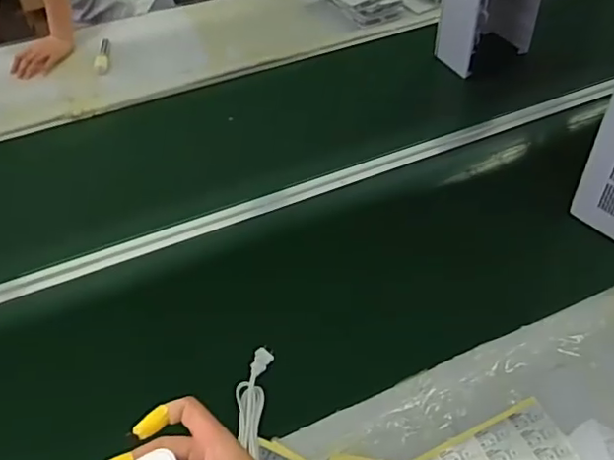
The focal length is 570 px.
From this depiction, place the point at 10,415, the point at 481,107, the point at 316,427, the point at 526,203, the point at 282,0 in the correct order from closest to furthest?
the point at 316,427 → the point at 10,415 → the point at 526,203 → the point at 481,107 → the point at 282,0

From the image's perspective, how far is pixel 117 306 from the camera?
3.219 feet

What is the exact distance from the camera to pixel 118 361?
947 mm

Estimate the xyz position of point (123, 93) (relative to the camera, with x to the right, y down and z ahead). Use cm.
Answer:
(-41.8, -31.4, 132.8)

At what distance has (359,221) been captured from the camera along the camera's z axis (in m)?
1.092

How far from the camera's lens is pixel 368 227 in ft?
3.584

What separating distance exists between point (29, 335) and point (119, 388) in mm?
173

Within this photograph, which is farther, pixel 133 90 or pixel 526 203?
pixel 133 90

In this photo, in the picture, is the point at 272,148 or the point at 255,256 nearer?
the point at 255,256

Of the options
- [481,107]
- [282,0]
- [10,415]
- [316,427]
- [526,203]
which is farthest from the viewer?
[282,0]

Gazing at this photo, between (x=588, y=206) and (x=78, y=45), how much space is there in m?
1.228

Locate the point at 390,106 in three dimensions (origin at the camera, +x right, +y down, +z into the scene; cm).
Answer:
(21.5, -31.4, 143.0)

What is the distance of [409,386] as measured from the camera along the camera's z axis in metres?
0.783

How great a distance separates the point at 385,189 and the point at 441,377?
1.348ft

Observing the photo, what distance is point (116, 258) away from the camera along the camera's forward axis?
1.022 meters

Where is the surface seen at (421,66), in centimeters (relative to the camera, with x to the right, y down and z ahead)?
(28.9, -41.2, 140.6)

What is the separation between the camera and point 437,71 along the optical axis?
1378mm

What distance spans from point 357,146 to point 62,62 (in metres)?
0.737

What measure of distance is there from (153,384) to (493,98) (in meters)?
0.944

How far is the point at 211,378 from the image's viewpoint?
0.933 m

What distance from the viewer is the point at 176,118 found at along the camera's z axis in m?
1.628

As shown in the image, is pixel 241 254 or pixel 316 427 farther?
pixel 241 254

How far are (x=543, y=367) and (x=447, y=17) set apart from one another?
80.4 cm
